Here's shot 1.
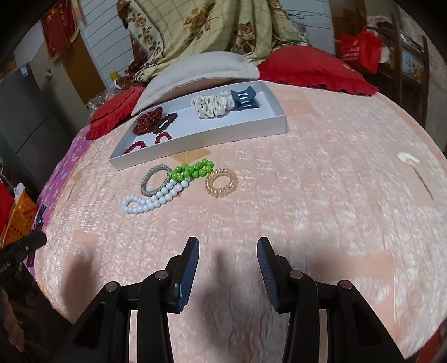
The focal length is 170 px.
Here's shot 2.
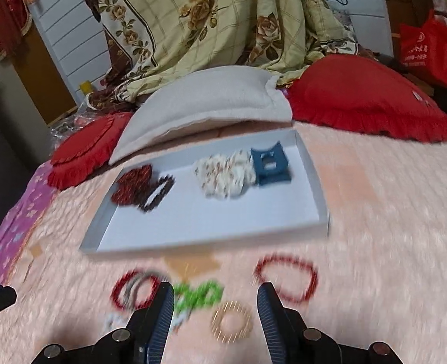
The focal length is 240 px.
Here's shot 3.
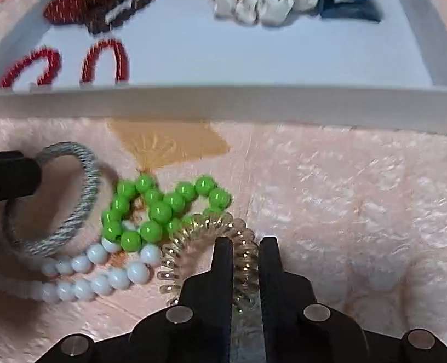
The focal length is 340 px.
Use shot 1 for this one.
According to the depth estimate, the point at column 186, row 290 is 7.7 centimeters from the camera.
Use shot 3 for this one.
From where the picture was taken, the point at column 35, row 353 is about 12.4 centimeters away.
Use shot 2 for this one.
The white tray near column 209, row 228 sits 29.8 centimeters from the camera.
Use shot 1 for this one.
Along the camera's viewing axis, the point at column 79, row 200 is 29.0 centimeters out.
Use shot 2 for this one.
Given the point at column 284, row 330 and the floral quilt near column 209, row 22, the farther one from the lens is the floral quilt near column 209, row 22.
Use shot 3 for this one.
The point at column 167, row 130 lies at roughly 18.1 centimeters from the camera.
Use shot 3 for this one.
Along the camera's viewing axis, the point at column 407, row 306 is 11.4 centimeters out.
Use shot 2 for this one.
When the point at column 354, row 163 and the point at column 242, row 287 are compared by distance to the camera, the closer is the point at column 242, row 287.
